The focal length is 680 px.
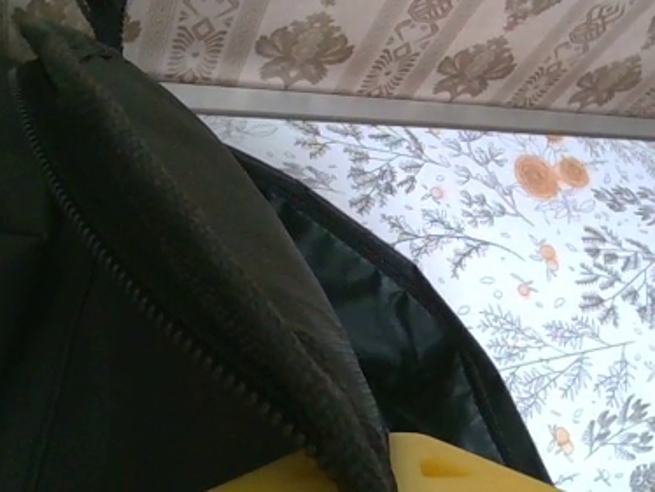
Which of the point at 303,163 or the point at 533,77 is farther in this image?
the point at 533,77

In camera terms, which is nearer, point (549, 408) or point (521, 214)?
point (549, 408)

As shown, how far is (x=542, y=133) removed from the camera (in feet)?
1.808

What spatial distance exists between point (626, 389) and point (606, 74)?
26.6 cm

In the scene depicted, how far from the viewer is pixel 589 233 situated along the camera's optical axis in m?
0.511

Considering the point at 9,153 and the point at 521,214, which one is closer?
the point at 9,153

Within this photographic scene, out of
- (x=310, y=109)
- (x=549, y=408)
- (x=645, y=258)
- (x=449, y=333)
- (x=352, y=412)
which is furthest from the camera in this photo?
(x=645, y=258)

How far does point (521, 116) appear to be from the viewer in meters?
0.564

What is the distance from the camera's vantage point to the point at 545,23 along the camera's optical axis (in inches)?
18.88

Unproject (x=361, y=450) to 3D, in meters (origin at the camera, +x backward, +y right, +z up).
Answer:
(-0.068, 0.003, -0.020)

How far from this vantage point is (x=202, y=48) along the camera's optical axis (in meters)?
0.435

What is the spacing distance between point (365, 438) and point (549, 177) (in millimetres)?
489

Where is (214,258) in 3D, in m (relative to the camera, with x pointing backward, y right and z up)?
(-0.072, -0.012, -0.001)

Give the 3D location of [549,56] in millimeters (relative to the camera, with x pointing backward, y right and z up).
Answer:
(-517, 173, 148)

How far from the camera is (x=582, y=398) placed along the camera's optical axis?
1.442 feet

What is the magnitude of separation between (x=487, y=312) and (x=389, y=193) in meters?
0.102

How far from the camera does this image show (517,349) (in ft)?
1.438

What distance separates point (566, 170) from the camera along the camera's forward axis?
53.3 cm

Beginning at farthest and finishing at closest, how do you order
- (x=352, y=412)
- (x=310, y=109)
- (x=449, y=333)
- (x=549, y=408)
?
(x=310, y=109) → (x=549, y=408) → (x=449, y=333) → (x=352, y=412)

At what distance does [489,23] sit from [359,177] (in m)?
0.145

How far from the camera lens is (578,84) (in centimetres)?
56.4

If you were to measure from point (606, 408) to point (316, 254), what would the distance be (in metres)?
0.258
